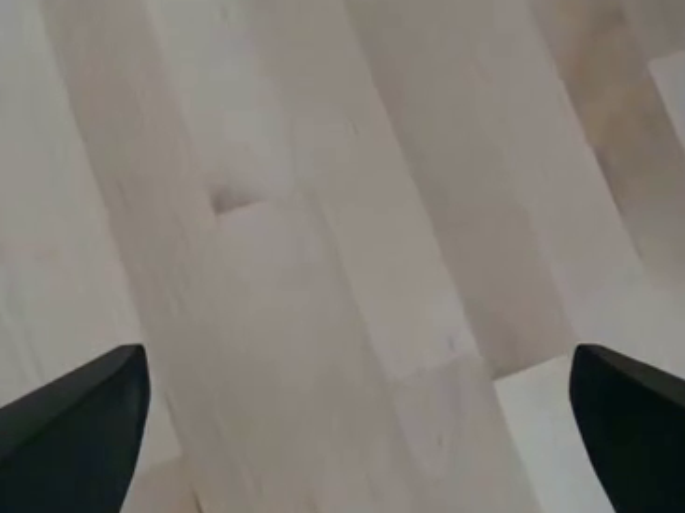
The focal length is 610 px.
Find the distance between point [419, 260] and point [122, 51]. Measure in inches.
About 6.8 inches apart.

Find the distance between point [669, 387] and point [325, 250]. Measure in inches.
About 8.0 inches apart.

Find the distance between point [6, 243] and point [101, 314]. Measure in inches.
About 2.1 inches apart.

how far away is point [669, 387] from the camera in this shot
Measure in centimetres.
Close to 8.9 centimetres.

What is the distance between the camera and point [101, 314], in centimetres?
Approximately 26.3 centimetres.

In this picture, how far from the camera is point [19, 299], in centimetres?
Roughly 25.9 centimetres.

